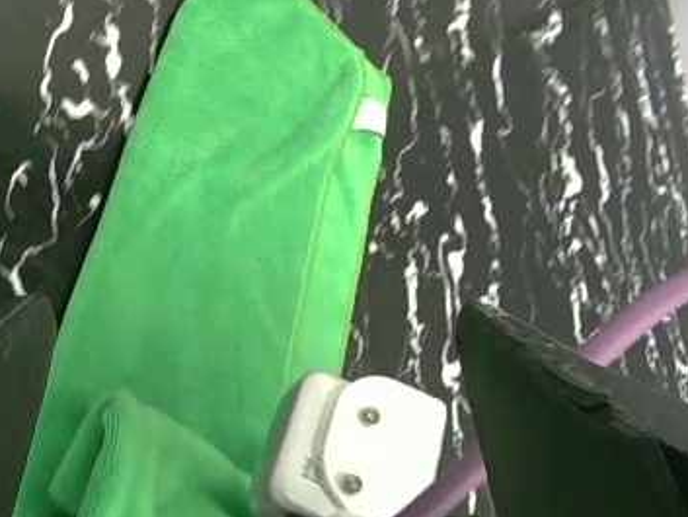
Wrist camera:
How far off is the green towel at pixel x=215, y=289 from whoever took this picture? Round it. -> The depth is 40 cm.
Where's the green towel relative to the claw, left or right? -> left
